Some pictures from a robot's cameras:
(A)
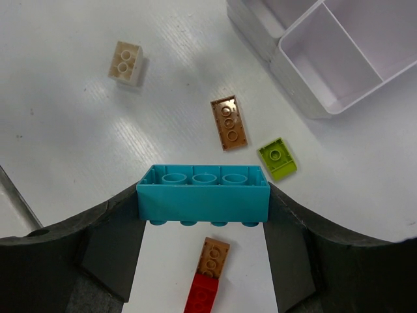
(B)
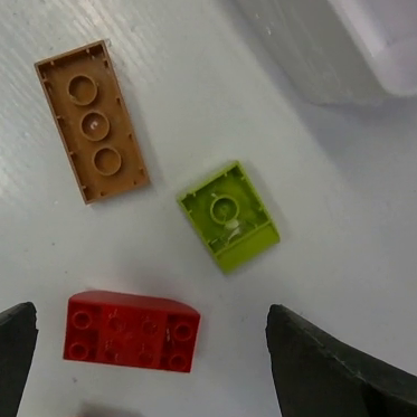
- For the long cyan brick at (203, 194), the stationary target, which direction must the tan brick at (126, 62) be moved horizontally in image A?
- right
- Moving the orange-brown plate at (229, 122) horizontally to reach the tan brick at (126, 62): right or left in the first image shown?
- left
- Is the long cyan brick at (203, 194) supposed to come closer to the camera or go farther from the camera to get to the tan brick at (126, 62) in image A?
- farther
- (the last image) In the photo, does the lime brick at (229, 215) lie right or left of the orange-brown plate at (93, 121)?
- right
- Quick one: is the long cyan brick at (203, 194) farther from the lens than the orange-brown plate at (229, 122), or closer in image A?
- closer
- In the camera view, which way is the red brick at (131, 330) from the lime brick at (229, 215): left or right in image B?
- left
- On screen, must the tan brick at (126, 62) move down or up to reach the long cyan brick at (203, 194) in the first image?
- down
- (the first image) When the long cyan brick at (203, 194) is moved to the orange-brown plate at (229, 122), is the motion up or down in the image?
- up
